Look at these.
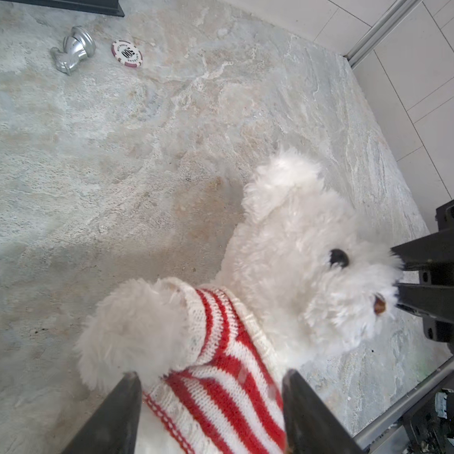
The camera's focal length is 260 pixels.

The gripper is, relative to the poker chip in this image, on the right.
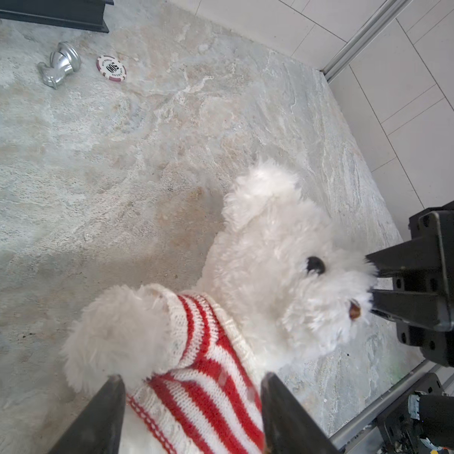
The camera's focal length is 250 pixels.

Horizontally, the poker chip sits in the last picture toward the left.
